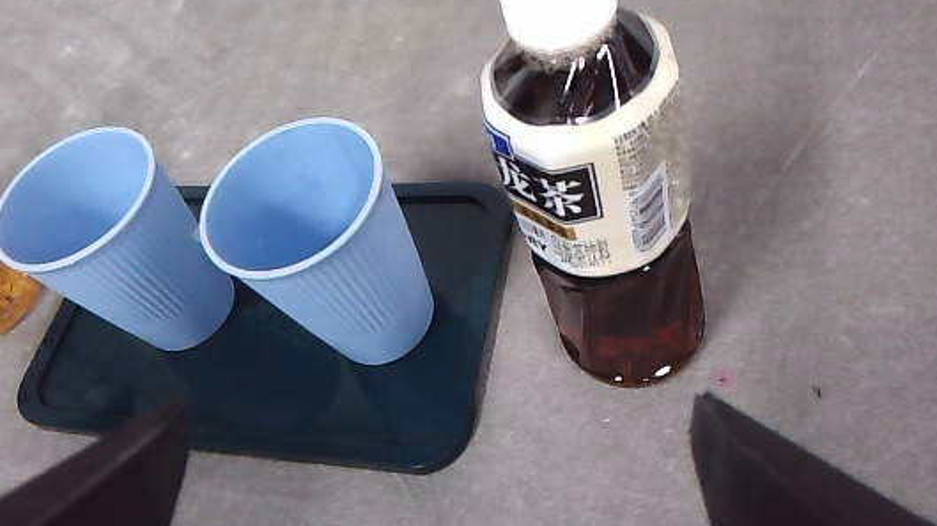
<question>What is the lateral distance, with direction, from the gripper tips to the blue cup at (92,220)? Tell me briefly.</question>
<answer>Just about 6.9 inches left.</answer>
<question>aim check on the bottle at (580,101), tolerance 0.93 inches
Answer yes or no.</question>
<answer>No.</answer>
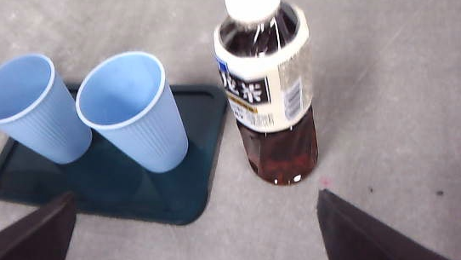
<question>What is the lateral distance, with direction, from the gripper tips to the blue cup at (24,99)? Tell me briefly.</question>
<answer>Just about 7.1 inches left.</answer>
